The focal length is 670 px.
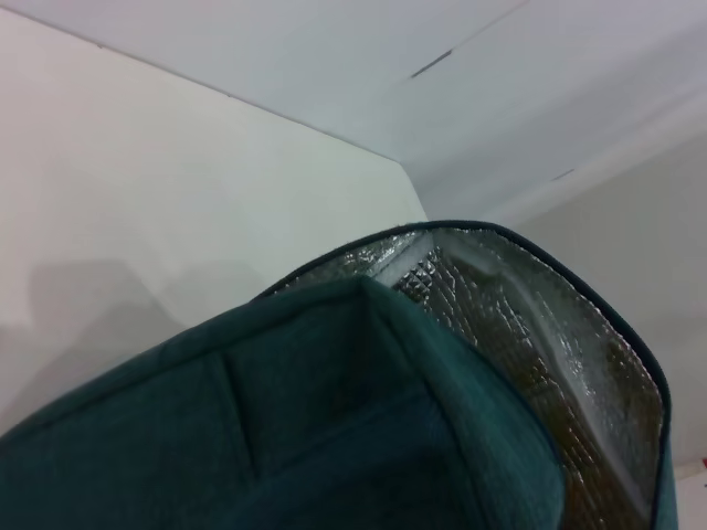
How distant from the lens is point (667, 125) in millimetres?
1206

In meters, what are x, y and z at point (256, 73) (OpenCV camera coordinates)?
(-0.069, -0.151, 0.522)

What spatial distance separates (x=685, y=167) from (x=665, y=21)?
75.7 cm

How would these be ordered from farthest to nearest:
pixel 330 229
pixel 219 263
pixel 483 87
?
pixel 483 87 → pixel 330 229 → pixel 219 263

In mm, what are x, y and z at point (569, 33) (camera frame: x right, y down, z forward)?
(223, -235, 680)

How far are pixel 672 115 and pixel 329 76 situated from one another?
2.671ft

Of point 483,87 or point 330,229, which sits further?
point 483,87

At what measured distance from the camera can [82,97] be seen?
38.5 centimetres

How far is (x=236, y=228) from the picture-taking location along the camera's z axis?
0.467 metres

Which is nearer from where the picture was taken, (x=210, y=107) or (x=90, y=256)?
(x=90, y=256)

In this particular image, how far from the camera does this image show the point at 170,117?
0.454m

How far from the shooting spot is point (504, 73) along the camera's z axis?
713 millimetres

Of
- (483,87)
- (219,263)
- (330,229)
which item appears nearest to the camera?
(219,263)

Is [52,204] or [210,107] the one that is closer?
[52,204]

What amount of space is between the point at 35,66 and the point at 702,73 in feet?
3.048

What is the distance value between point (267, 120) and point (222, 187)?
13.2 cm

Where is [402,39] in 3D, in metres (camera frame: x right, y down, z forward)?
(0.046, -0.189, 0.557)

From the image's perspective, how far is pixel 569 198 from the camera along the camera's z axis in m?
1.483

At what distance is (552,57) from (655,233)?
846 mm

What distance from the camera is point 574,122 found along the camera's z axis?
974 millimetres

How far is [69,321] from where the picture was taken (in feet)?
1.018

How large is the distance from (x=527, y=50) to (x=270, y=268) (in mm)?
376

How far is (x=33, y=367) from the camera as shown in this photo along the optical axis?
0.284 metres
